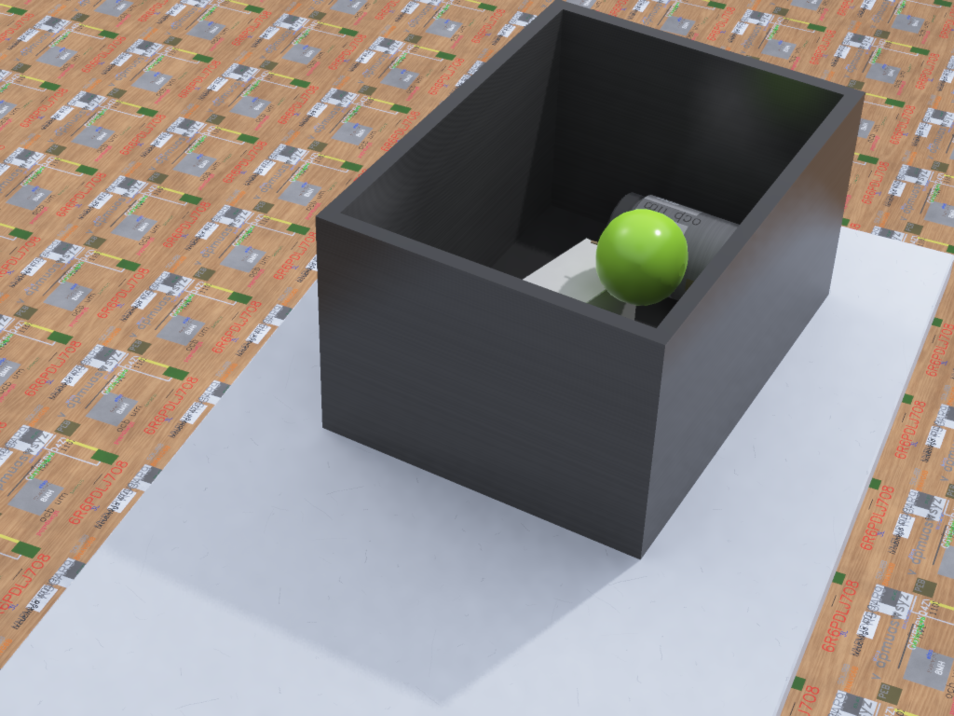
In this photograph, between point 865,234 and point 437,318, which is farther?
point 865,234

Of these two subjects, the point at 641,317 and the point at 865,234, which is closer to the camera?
the point at 641,317

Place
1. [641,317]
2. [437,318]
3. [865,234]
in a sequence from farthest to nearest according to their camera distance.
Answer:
1. [865,234]
2. [641,317]
3. [437,318]

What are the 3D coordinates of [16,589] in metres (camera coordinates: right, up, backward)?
(-0.589, -0.296, -2.469)

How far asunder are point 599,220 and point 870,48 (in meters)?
1.852

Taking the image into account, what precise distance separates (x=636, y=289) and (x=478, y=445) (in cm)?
19.6

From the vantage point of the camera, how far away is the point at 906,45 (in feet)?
11.725

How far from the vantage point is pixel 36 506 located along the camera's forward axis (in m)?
2.585

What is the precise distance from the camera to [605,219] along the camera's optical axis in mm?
1865

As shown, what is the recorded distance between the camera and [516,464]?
1.538m

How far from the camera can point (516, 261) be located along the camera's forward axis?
1.818 m

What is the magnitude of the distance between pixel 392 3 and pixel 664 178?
1.938 meters

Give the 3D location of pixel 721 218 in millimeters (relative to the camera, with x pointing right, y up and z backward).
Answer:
(227, 129, -1793)

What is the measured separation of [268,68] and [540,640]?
2.165 meters

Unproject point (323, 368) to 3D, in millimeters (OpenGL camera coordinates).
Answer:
(-126, -9, -1592)

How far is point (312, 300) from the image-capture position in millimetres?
1769

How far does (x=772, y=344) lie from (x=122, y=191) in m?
1.718

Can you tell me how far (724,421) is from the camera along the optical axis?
5.290 feet

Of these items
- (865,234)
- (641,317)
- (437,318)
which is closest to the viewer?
(437,318)

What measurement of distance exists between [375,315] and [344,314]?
32mm

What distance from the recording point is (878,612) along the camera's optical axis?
247.9 cm

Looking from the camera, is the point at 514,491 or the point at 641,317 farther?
the point at 641,317

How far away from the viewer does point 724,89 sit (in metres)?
1.710
